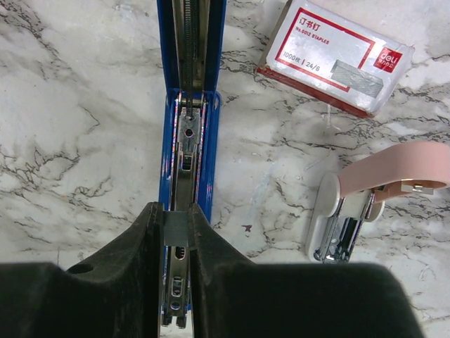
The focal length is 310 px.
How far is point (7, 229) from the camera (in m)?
0.22
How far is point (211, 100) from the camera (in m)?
0.15
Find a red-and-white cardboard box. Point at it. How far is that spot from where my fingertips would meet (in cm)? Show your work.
Where the fingertips would meet: at (175, 209), depth ≈ 14.9 cm
Red-and-white cardboard box: at (328, 56), depth ≈ 15.6 cm
Ahead = object depth - fingertip depth = 15.6 - 14.9 = 0.7 cm
Right of the fingertips ≈ 7.8 cm
Down from the fingertips ≈ -7.7 cm
Total distance = √(ahead² + right² + down²) = √(0.7² + 7.8² + (-7.7)²) = 11.0 cm
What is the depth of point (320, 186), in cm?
18.8
